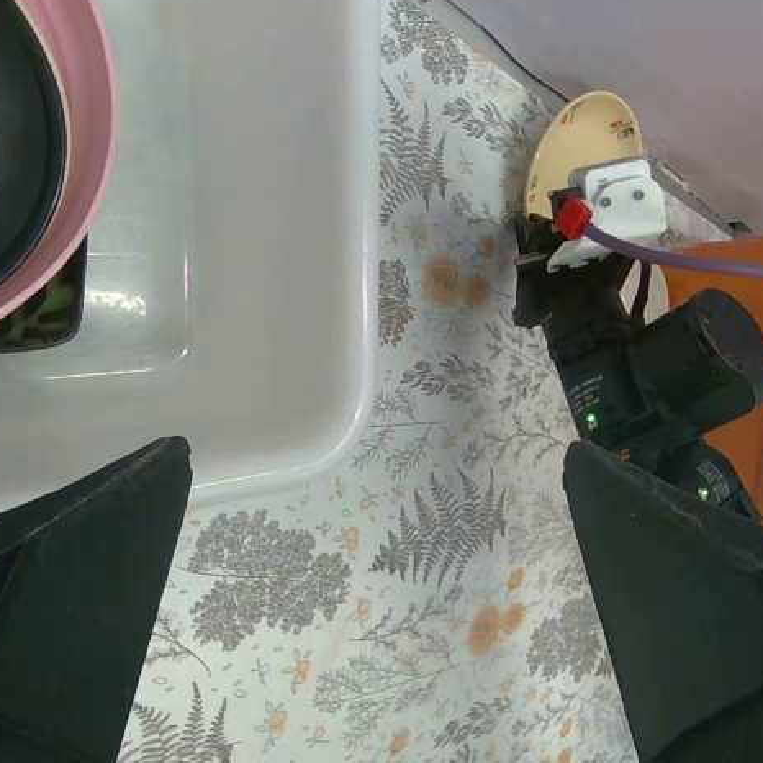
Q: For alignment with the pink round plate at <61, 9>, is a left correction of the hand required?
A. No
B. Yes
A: B.
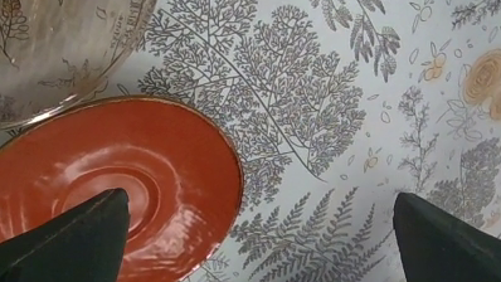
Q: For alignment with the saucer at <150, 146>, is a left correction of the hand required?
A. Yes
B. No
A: A.
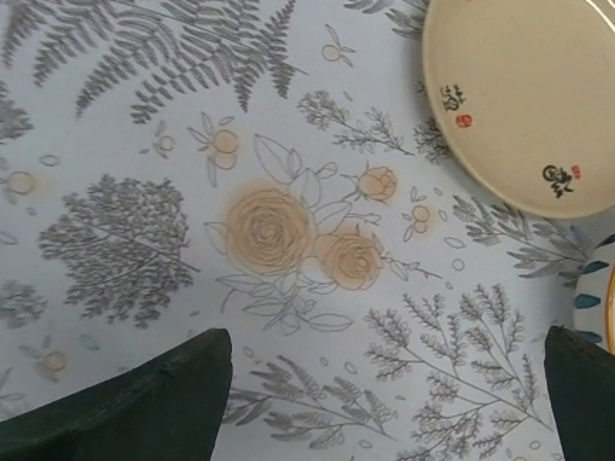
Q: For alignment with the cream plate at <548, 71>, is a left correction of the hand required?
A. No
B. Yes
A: A.
